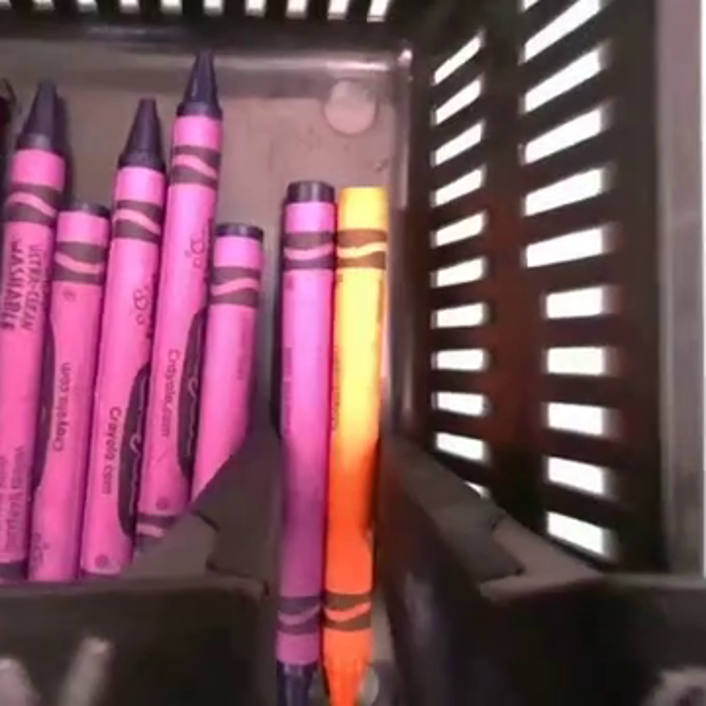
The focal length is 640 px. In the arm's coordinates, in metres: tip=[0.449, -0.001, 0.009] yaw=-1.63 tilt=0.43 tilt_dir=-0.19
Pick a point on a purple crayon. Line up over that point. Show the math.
Purple crayon: pixel (124, 371)
Going straight down, the gripper lands at: (331, 464)
Offset right in the picture ≈ -0.036 m
Offset up in the picture ≈ 0.016 m
Picture right, in the arm's axes = (cos(yaw), sin(yaw)) = (cos(-1.63), sin(-1.63)) = (-0.059, -0.998)
Picture up, in the arm's axes = (-sin(yaw), cos(yaw)) = (0.998, -0.059)
Move = offset right * picture right + offset up * picture up = -0.036 * (-0.059, -0.998) + 0.016 * (0.998, -0.059) = (0.018, 0.035) m
Goal = tip + move = (0.449, -0.001) + (0.018, 0.035) = (0.467, 0.034) m
Distance to move = sqrt(0.018^2 + 0.035^2) = 0.039 m
Lined up before moving (within 0.02 m)? 0.039 >= 0.02, so no
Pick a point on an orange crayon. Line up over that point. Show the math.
Orange crayon: pixel (363, 202)
Going straight down, the gripper lands at: (331, 464)
Offset right in the picture ≈ 0.004 m
Offset up in the picture ≈ 0.044 m
Picture right, in the arm's axes = (cos(yaw), sin(yaw)) = (cos(-1.63), sin(-1.63)) = (-0.059, -0.998)
Picture up, in the arm's axes = (-sin(yaw), cos(yaw)) = (0.998, -0.059)
Move = offset right * picture right + offset up * picture up = 0.004 * (-0.059, -0.998) + 0.044 * (0.998, -0.059) = (0.044, -0.007) m
Goal = tip + move = (0.449, -0.001) + (0.044, -0.007) = (0.493, -0.008) m
Distance to move = sqrt(0.044^2 + (-0.007)^2) = 0.045 m
Lined up before moving (within 0.02 m)? 0.045 >= 0.02, so no
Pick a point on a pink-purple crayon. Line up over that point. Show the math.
Pink-purple crayon: pixel (79, 255)
Going straight down, the gripper lands at: (331, 464)
Offset right in the picture ≈ -0.045 m
Offset up in the picture ≈ 0.036 m
Picture right, in the arm's axes = (cos(yaw), sin(yaw)) = (cos(-1.63), sin(-1.63)) = (-0.059, -0.998)
Picture up, in the arm's axes = (-sin(yaw), cos(yaw)) = (0.998, -0.059)
Move = offset right * picture right + offset up * picture up = -0.045 * (-0.059, -0.998) + 0.036 * (0.998, -0.059) = (0.039, 0.043) m
Goal = tip + move = (0.449, -0.001) + (0.039, 0.043) = (0.488, 0.042) m
Distance to move = sqrt(0.039^2 + 0.043^2) = 0.058 m
Lined up before moving (within 0.02 m)? 0.058 >= 0.02, so no
